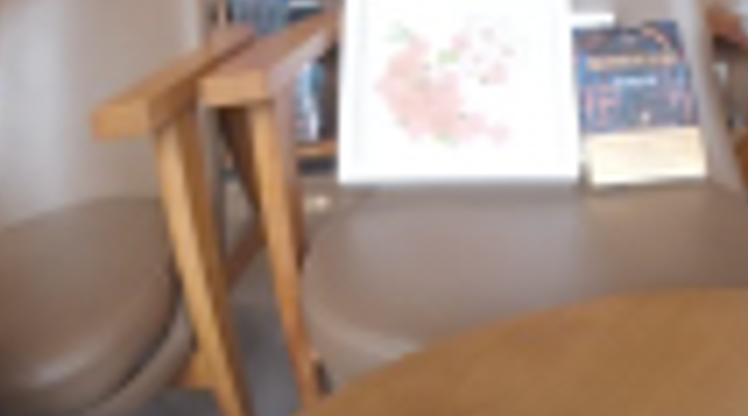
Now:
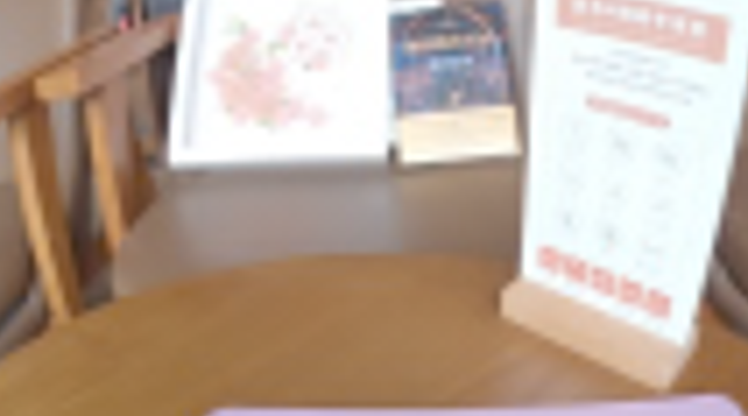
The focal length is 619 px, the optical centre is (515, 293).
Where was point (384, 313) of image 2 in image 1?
[744, 353]
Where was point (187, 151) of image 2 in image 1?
[357, 167]
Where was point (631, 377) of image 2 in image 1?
out of view
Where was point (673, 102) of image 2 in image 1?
out of view
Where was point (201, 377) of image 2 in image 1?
out of view
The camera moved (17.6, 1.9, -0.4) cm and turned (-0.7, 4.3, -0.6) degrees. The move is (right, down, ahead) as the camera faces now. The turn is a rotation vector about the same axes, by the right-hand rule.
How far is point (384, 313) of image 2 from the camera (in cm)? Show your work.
Same point in image 1: (744, 353)
Lens distortion: too large to triangulate
Estimated depth ≈ 34.2 cm
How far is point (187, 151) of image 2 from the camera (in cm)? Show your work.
Same point in image 1: (357, 167)
Lens distortion: too large to triangulate
Estimated depth ≈ 67.9 cm
